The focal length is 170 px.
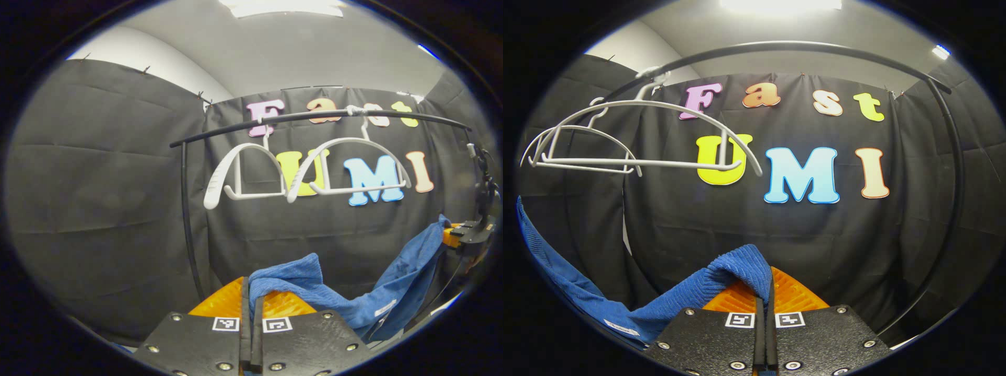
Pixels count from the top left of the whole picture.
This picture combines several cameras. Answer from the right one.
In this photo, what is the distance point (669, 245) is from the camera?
0.788 metres

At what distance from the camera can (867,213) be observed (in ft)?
2.205

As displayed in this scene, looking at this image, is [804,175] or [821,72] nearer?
[804,175]

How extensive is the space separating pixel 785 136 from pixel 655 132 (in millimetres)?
791

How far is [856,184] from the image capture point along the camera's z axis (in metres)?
0.701

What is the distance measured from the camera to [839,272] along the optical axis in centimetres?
65.4

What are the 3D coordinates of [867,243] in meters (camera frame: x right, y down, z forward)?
(0.556, 0.315, 0.653)

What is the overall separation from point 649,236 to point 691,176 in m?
0.493

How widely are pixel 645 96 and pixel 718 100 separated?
26.25 inches

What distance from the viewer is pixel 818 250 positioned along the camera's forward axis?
68.6 cm

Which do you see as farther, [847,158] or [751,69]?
[751,69]

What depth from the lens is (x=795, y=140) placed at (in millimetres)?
780

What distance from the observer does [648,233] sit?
81.0cm

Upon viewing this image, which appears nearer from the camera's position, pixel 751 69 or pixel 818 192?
pixel 818 192

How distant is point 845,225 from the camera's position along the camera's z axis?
68.3 centimetres

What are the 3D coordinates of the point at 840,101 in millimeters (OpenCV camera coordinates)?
(509, -600, 781)

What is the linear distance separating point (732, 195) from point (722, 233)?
0.208m
